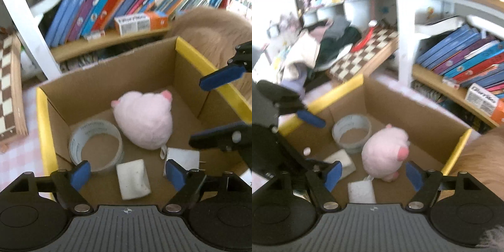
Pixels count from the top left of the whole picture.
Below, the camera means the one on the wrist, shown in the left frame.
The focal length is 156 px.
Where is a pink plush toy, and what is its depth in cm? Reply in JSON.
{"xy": [144, 121], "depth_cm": 19.9}
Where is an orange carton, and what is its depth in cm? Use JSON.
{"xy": [140, 22], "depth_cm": 34.9}
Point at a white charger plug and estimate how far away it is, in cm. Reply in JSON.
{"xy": [183, 157], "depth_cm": 21.7}
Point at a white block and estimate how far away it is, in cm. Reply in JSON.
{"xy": [133, 179], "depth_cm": 20.8}
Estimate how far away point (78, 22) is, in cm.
34.1
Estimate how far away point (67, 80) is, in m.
0.21
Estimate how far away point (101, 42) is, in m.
0.37
